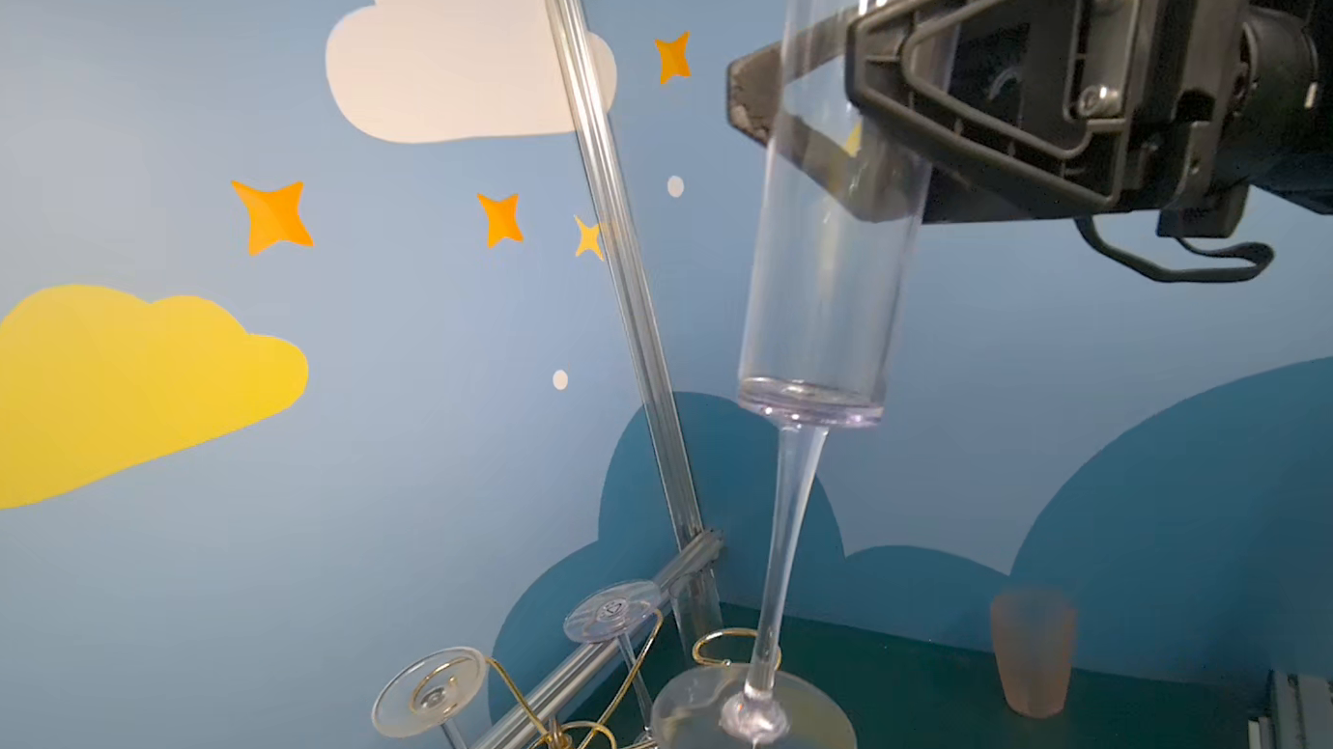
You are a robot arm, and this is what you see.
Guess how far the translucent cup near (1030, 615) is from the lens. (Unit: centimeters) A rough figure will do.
Roughly 68 cm
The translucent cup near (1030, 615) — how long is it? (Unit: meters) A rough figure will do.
Roughly 0.13 m
